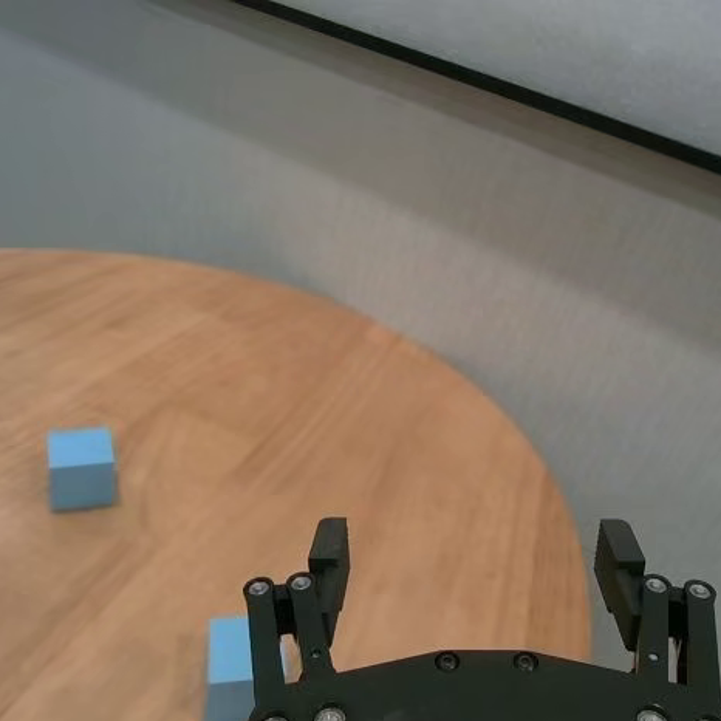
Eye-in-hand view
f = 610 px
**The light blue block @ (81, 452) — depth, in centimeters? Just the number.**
31.7

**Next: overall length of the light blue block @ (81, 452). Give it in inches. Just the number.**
1.7

